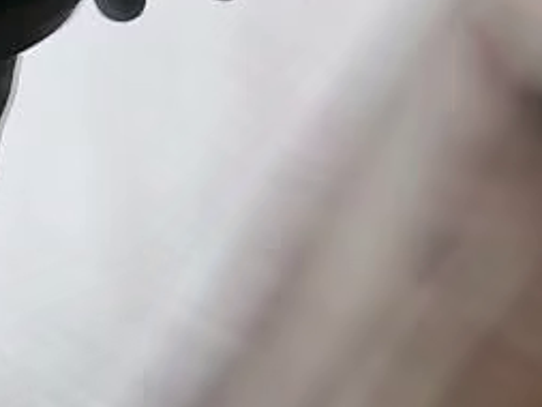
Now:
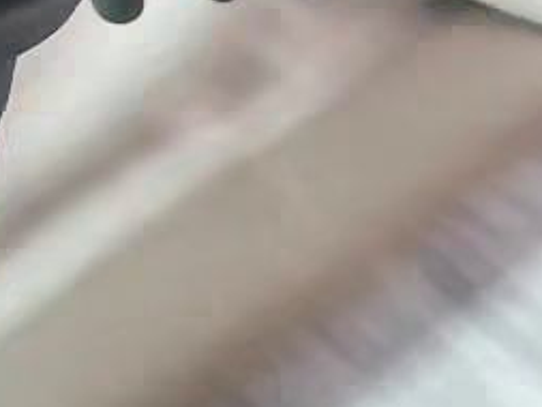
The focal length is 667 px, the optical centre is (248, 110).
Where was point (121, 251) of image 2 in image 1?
out of view
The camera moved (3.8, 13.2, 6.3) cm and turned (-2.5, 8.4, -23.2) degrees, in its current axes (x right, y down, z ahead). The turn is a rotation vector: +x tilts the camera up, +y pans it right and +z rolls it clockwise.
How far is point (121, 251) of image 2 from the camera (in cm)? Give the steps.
In image 1: out of view, so can't triangulate
Depth ≈ 35.6 cm
